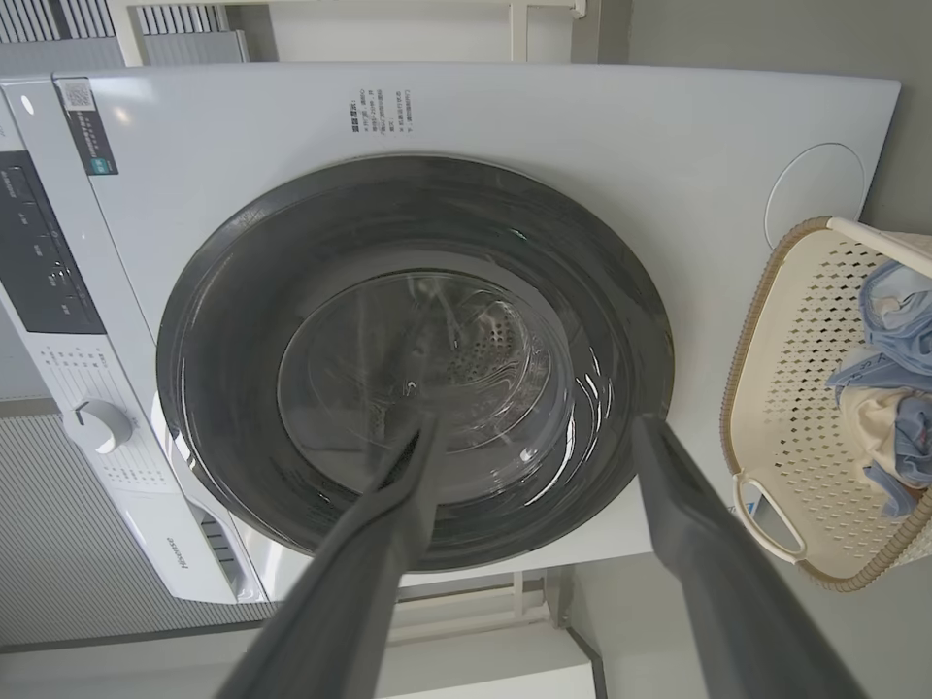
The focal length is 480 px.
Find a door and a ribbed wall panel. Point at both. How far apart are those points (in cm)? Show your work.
Door: pixel (225, 320), depth ≈ 37.6 cm
Ribbed wall panel: pixel (22, 525), depth ≈ 166.6 cm
Gap across the image ≈ 172.9 cm
Depth gap = 166.6 − 37.6 = 129.0 cm
Distance = √(gap across the image² + depth gap²) = √(172.9² + 129.0²) = 215.7 cm
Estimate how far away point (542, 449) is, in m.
0.550
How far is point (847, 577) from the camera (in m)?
0.396
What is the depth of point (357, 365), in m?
0.491
